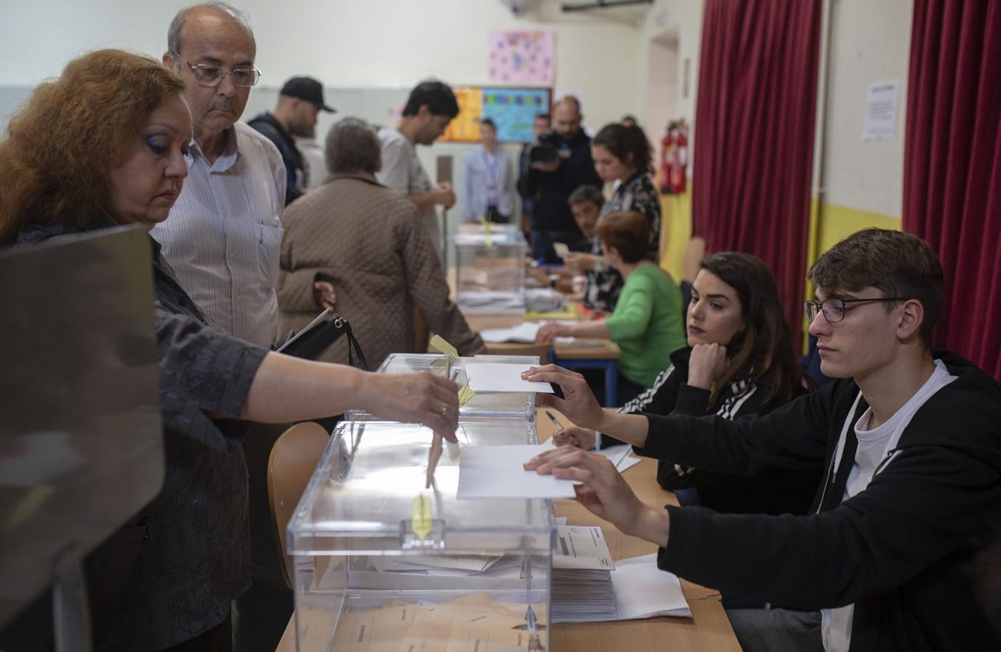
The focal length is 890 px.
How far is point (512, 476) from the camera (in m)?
1.147
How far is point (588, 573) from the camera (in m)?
1.431
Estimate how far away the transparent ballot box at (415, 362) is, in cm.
156.2
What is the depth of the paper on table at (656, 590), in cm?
146.1
